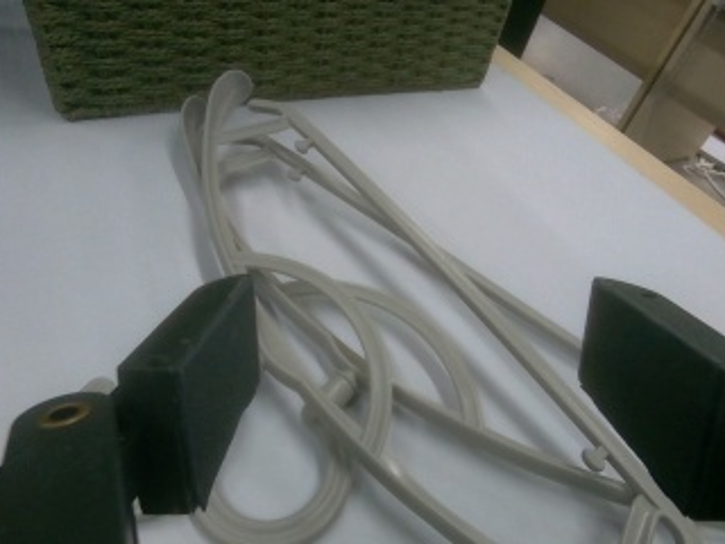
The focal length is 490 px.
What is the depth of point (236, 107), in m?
0.372
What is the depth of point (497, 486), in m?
0.207
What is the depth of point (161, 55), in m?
0.330
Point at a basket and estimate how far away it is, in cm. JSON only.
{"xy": [134, 53], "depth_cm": 32.1}
